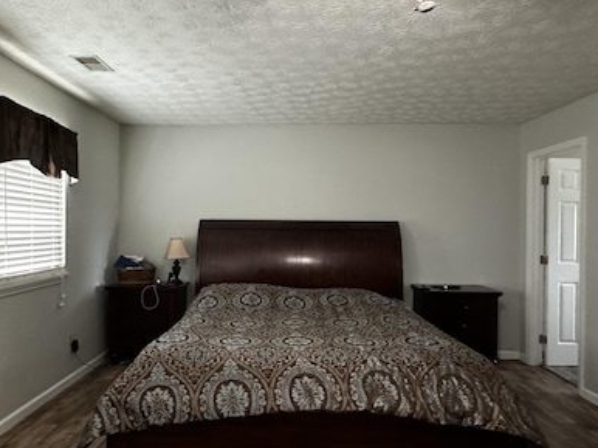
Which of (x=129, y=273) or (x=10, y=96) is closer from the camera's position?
(x=10, y=96)

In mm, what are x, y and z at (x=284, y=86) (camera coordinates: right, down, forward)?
(-121, -1010, 3339)

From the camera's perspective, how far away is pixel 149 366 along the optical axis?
2.20 meters

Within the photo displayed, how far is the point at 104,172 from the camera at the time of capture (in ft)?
13.8

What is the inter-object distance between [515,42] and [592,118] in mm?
1428

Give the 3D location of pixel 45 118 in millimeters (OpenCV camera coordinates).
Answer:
(-1788, -738, 3072)

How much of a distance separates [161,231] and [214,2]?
288 cm

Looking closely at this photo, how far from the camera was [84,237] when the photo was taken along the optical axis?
3816 mm

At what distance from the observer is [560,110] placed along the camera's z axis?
4.04 m

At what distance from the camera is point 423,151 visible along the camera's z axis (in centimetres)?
461

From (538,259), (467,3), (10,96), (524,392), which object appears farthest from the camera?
(538,259)

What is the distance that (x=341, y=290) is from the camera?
13.0ft

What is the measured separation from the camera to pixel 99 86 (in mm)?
3337

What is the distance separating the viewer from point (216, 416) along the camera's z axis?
2131mm

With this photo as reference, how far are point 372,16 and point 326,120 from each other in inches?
82.8

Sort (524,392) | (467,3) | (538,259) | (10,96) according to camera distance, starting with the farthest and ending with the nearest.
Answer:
(538,259), (524,392), (10,96), (467,3)

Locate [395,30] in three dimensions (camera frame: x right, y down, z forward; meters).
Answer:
(0.50, -1.02, 2.44)

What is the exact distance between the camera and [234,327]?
2840 mm

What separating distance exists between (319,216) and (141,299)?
1.89 meters

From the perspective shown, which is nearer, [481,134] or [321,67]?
[321,67]

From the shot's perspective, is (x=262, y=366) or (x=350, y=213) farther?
(x=350, y=213)

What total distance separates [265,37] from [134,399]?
2.01 metres

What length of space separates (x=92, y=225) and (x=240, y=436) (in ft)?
8.53
